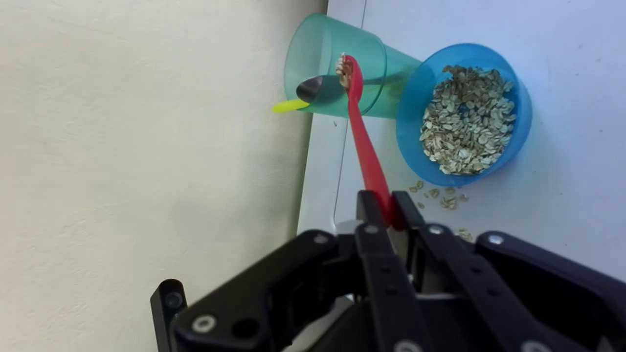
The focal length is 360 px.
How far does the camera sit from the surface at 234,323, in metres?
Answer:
Roughly 0.084 m from the viewpoint.
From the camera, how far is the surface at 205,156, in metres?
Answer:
About 0.551 m from the camera.
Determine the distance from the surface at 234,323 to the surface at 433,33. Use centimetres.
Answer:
It's about 37.6 cm.
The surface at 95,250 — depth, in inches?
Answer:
I'd estimate 19.3 in.
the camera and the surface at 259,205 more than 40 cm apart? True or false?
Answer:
true
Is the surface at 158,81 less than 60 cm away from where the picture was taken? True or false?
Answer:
true
